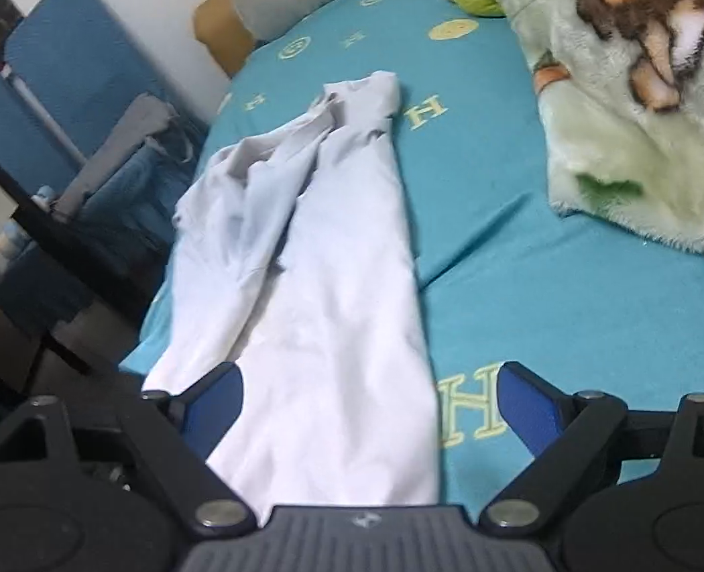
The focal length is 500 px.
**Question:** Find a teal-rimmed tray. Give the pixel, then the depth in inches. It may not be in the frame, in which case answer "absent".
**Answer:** absent

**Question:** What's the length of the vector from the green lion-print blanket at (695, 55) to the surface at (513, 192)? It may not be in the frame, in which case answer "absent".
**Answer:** 6.6 inches.

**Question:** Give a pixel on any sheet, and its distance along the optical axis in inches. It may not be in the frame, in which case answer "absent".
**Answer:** (563, 253), 11.3 inches

